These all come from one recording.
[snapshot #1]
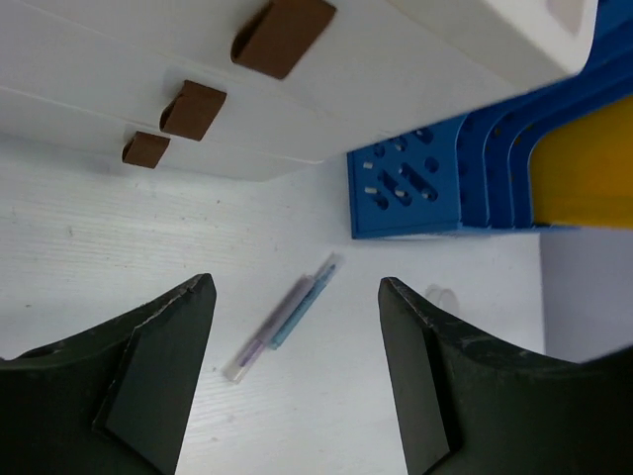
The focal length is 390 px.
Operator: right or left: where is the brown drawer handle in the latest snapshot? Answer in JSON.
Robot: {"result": "left"}
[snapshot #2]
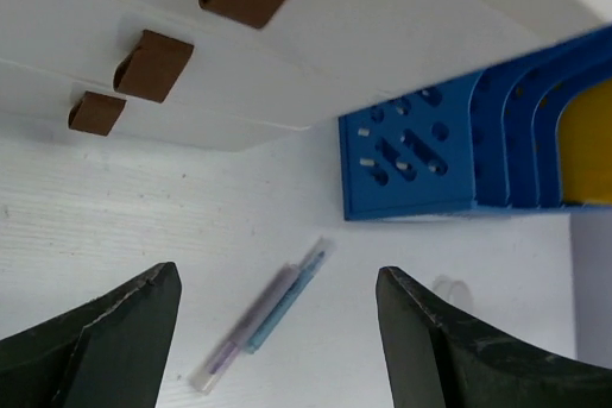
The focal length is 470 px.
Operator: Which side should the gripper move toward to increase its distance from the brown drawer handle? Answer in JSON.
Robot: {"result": "right"}
